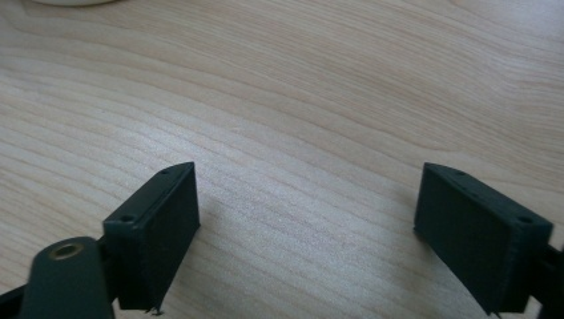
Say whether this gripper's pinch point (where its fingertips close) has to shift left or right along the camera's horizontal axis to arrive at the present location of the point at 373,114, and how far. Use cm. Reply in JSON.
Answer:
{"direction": "right", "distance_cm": 3.0}

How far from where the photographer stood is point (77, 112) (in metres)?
0.127

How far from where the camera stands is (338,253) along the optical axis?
99 millimetres

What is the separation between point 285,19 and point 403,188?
0.334 ft

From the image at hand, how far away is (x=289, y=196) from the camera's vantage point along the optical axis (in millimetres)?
108

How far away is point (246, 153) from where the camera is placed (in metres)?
0.116

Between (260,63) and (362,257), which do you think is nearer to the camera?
(362,257)

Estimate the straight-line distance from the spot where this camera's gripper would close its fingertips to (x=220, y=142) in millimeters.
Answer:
38

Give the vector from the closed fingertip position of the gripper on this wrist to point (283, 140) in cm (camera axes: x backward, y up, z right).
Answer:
(-0.5, 1.6, -0.8)

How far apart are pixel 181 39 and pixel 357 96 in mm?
91

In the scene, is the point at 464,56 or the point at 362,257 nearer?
the point at 362,257

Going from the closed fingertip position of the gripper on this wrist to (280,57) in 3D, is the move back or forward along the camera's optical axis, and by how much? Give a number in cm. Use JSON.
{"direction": "forward", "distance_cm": 2.4}

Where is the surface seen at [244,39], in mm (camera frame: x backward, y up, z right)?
(-142, 60, -18)

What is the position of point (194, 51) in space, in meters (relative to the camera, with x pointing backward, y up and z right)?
(-0.140, 0.053, -0.042)

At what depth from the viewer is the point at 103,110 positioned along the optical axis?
126 mm

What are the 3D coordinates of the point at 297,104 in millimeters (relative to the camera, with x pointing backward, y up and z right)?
(-125, 24, 7)

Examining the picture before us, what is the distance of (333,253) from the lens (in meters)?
0.099

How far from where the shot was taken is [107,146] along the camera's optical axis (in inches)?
4.68

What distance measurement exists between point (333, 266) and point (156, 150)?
0.268 feet

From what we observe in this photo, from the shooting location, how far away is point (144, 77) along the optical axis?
0.134 m

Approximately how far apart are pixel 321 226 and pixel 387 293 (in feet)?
0.098

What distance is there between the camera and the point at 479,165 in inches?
4.38

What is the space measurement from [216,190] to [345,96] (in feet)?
0.223

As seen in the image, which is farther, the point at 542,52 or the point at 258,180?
the point at 542,52

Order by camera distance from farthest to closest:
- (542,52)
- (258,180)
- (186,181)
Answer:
1. (542,52)
2. (258,180)
3. (186,181)

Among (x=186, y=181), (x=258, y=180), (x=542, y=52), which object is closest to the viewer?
(x=186, y=181)

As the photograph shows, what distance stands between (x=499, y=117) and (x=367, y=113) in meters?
0.055
